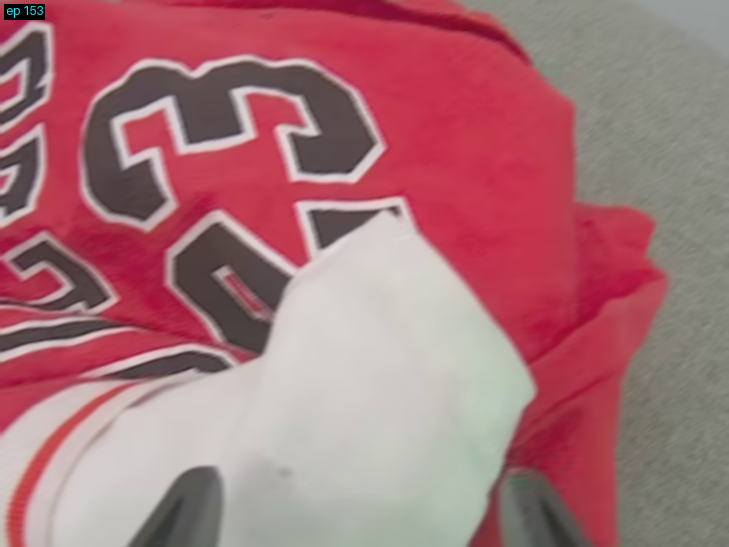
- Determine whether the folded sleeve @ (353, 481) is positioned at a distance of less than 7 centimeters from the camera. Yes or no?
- No.
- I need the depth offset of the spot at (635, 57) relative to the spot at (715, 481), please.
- By about 9.7 centimeters.
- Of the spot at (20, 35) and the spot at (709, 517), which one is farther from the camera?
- I'd go with the spot at (20, 35).
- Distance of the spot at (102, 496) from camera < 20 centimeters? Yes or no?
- Yes.
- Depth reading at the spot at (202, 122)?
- About 19.0 centimeters from the camera.
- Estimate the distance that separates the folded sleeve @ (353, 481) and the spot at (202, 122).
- About 10.7 centimeters apart.
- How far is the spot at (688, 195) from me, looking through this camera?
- The depth is 25.0 centimeters.
